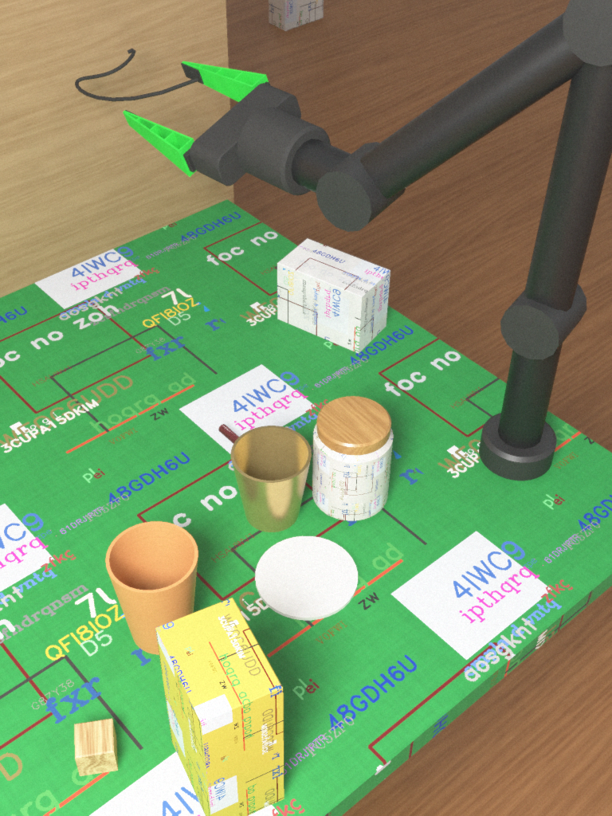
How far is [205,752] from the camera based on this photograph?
0.75 meters

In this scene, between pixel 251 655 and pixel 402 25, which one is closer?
pixel 251 655

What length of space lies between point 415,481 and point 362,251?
148.2 cm

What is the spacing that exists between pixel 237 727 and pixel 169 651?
7.2 cm

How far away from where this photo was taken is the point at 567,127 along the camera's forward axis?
86.0 centimetres

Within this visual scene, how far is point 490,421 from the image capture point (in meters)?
1.13

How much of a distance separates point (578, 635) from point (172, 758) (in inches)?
39.82

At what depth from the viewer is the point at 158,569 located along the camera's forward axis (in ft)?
3.14

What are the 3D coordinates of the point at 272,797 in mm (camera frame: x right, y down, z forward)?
(-26, 308, 838)

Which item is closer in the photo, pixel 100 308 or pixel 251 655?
pixel 251 655

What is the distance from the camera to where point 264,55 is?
331.1cm

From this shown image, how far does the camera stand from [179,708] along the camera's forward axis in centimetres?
78.8

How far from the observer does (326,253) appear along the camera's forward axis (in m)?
1.27

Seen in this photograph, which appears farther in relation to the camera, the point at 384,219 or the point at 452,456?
the point at 384,219

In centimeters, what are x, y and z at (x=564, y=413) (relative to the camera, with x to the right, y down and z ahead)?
(51.5, 1.2, 210.7)

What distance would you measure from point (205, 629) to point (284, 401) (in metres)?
0.46

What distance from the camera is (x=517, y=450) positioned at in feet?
3.59
